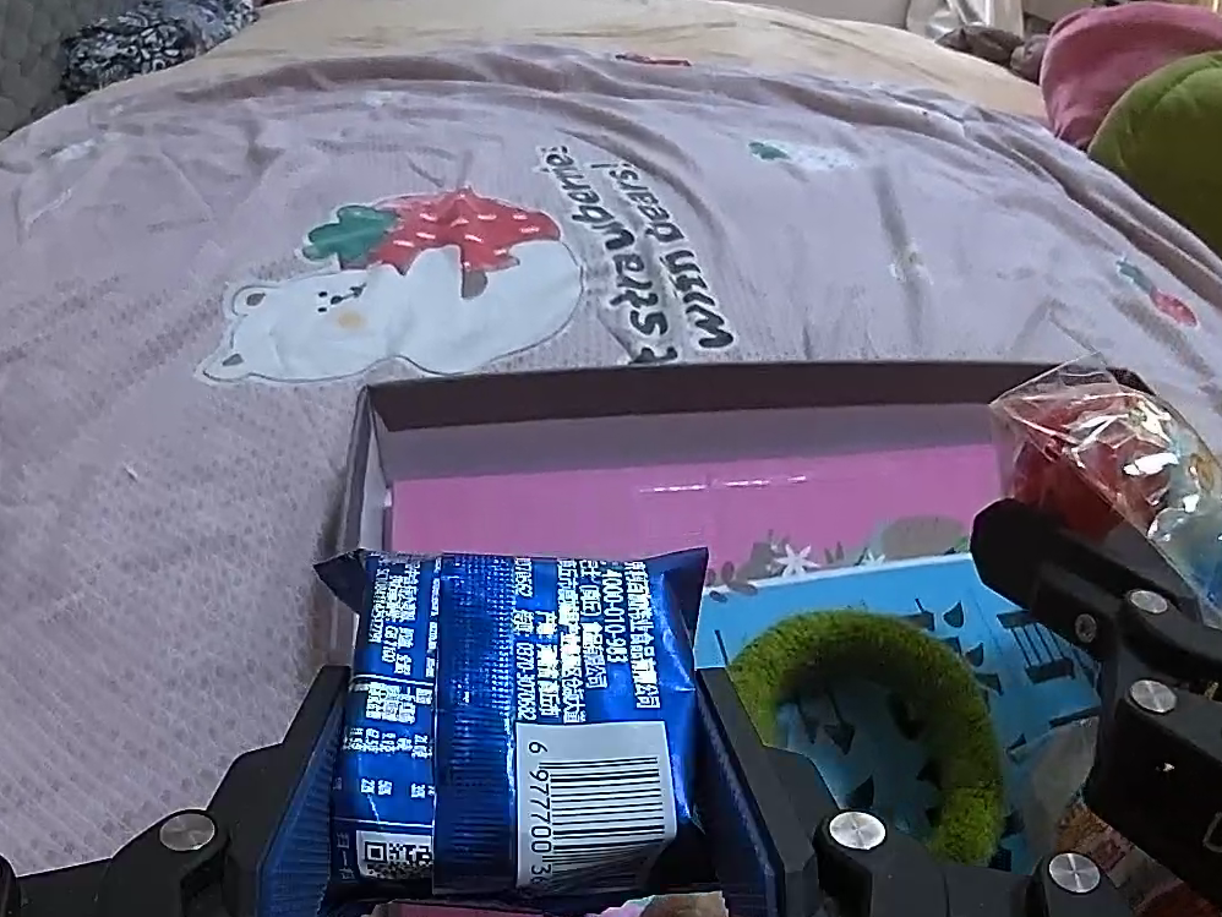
From this photo, how wide is the blue snack packet? Measure in centimetres. 5.0 centimeters
